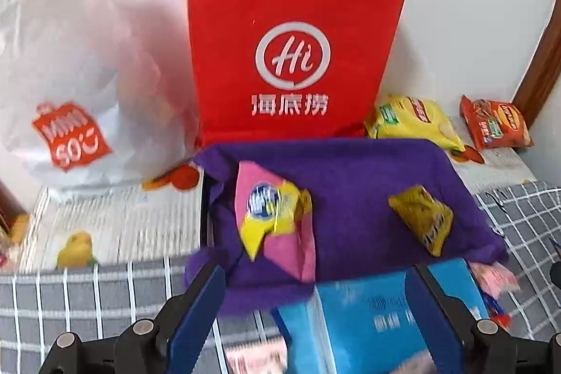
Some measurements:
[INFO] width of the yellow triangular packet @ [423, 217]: 5.0 centimetres
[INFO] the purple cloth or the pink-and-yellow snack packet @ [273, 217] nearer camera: the pink-and-yellow snack packet
